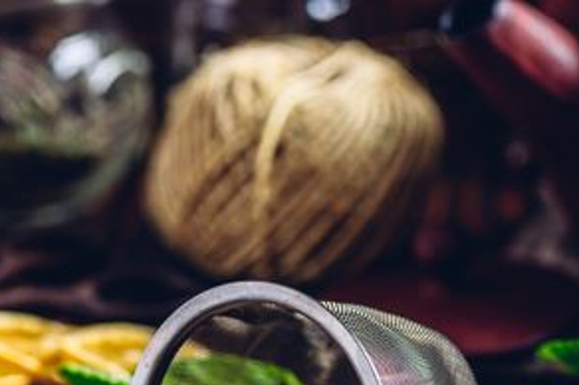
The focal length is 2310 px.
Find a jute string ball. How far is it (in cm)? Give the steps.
Position in the image: (292, 157)
Endpoints: (149, 209), (435, 110)
Size in the image = √((435 − 149)² + (209 − 110)²) = 303 px
Physical size ≈ 7.3 cm
Distance = focal length × physical size ÷ size in the image = 2310 × 7.3 ÷ 303 = 55.7 cm
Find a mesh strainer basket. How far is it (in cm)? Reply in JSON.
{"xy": [344, 382], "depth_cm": 49.0}
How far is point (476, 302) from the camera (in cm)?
54.9
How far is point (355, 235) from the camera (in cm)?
56.1
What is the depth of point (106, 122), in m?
0.597
